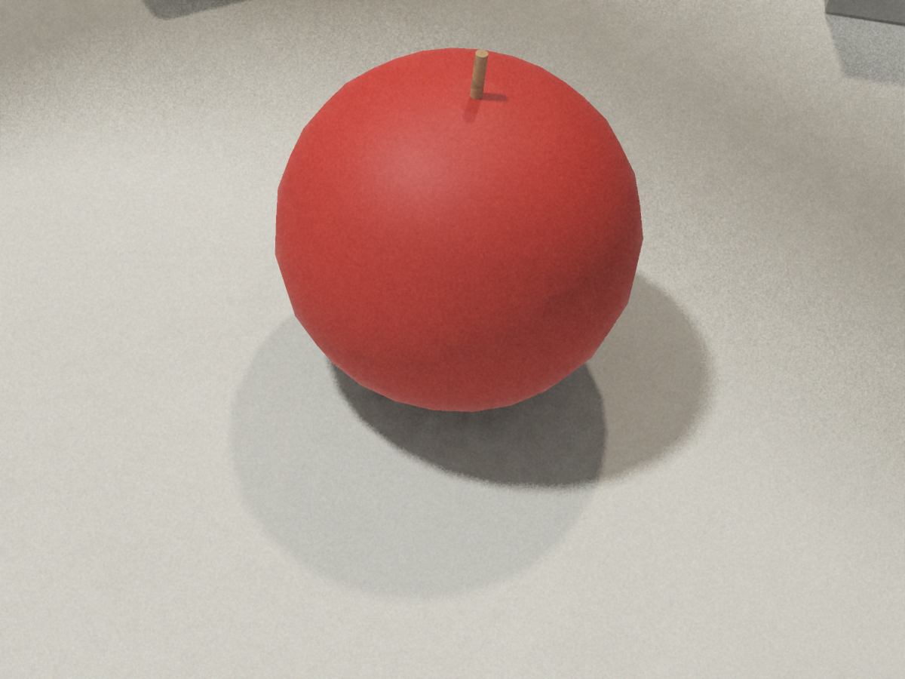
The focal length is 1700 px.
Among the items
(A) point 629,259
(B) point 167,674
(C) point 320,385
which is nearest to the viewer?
(B) point 167,674

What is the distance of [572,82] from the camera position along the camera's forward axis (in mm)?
461

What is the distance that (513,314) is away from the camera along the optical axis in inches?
12.93

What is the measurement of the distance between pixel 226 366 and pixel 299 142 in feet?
0.185

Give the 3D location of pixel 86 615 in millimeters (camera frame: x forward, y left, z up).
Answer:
(327, 70, -53)

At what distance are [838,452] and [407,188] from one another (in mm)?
119

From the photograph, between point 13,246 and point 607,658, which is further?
point 13,246

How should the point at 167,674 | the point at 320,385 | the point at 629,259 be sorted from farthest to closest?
the point at 320,385 → the point at 629,259 → the point at 167,674

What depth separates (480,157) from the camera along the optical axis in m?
0.325

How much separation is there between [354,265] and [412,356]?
0.85 inches

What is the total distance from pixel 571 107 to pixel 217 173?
11.3 cm

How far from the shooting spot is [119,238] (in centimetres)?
40.1

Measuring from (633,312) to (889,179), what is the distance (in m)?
0.091

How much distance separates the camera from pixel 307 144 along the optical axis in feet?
1.128

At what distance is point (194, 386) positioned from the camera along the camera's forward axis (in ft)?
1.215

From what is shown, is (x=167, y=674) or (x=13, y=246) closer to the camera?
(x=167, y=674)

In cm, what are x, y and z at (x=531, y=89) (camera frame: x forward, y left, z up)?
(34.1, -1.6, 5.0)

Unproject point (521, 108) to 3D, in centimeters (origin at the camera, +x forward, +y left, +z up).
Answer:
(33.5, -1.4, 4.6)

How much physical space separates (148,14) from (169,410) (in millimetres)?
145

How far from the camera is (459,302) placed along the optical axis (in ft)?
1.067

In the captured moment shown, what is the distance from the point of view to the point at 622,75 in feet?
1.525

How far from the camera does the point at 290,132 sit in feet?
1.425
